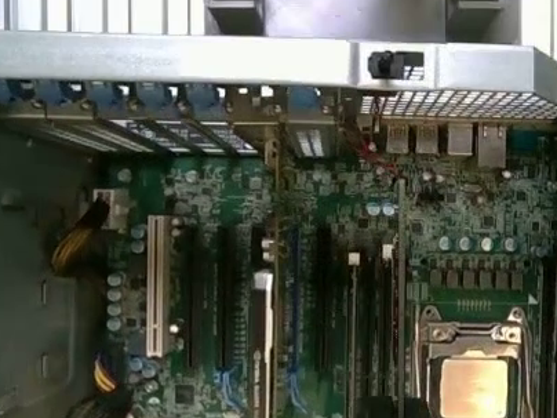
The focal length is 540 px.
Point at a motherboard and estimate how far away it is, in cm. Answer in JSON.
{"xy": [281, 293], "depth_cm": 28.6}
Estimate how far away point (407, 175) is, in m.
0.343
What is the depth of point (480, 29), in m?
0.350
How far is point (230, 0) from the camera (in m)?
0.317
